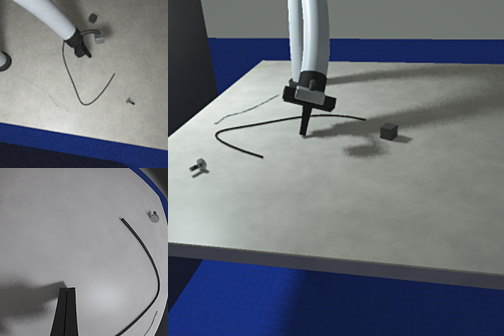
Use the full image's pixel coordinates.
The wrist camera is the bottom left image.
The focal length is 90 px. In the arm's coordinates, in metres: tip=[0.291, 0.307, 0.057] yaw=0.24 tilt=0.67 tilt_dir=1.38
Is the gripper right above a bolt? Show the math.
Bolt: pixel (154, 217)
Spot straight below the gripper: (67, 289)
Error right in the picture ≈ 0.208 m
Error up in the picture ≈ 0.123 m
Picture right, in the arm's axes = (cos(yaw), sin(yaw)) = (cos(0.24), sin(0.24)) = (0.971, 0.238)
Picture up, in the arm's axes = (-sin(yaw), cos(yaw)) = (-0.238, 0.971)
Move = error right × picture right + error up × picture up = 0.208 × (0.971, 0.238) + 0.123 × (-0.238, 0.971) = (0.173, 0.169) m
New position = tip + move = (0.291, 0.307) + (0.173, 0.169) = (0.464, 0.476) m
Distance to move = √(0.173² + 0.169²) = 0.242 m
Lined up (within 0.02 m)? 0.242 ≥ 0.02, so no
